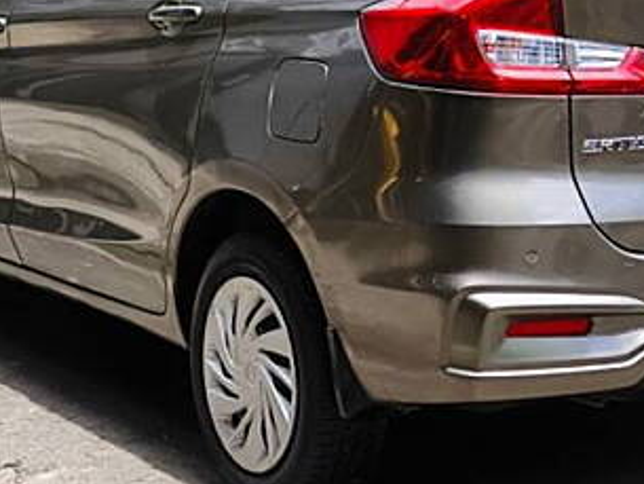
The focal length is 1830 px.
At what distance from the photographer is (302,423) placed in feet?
14.1

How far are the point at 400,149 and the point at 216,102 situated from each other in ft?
2.43

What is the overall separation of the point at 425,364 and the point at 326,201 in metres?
0.45

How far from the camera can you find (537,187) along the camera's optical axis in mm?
3850

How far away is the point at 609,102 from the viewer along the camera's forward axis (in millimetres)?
3870

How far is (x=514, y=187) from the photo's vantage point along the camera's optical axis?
3.84 m

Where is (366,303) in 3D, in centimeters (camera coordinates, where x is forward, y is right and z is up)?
(402, 10, -13)

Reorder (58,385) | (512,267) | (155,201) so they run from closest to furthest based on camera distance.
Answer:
(512,267) < (155,201) < (58,385)

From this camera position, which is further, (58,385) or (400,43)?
(58,385)

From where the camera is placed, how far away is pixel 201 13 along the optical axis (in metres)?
4.63

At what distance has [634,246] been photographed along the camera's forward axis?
3.90 m

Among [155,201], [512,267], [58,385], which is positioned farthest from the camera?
[58,385]

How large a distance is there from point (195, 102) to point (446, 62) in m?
0.95

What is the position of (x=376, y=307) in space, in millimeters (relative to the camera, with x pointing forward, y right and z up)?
(3997, 120, -142)

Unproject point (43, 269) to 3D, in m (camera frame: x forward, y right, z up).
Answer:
(5.55, -0.83, -0.08)

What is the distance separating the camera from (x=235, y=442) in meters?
4.61

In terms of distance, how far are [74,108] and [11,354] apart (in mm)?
1377

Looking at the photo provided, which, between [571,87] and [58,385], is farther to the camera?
[58,385]

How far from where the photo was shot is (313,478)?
4.37m

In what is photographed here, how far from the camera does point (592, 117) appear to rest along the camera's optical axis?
152 inches

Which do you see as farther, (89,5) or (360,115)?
(89,5)

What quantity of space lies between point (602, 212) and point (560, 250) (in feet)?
0.42

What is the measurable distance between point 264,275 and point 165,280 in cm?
53
